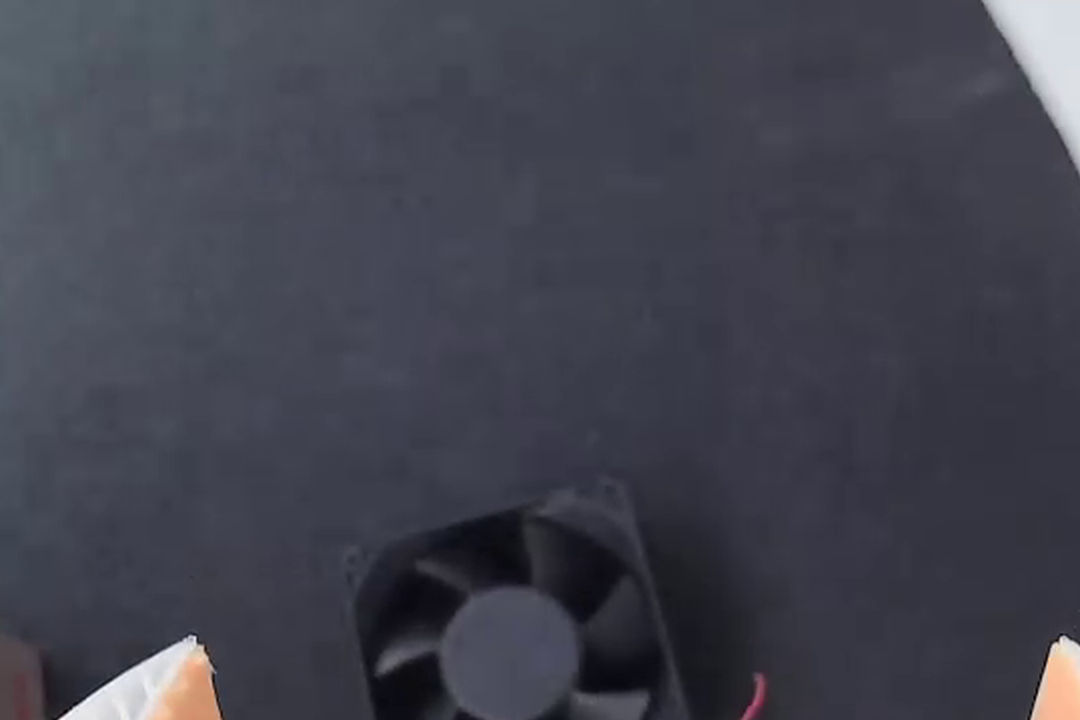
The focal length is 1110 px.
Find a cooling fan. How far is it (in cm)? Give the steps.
Location: (529, 706)
Edge pixels: (376, 711), (663, 630)
Apparent span = sqrt((663 - 376)^2 + (711 - 630)^2) = 298 px
Real span ≈ 9.0 cm
Distance from the camera = focal length * real span / apparent span = 1110 * 9.0 / 298 = 33.5 cm
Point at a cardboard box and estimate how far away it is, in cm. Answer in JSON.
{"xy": [1, 670], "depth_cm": 33.9}
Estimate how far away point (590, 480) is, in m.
0.374
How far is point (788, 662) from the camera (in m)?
0.345
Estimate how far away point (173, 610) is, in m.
0.372
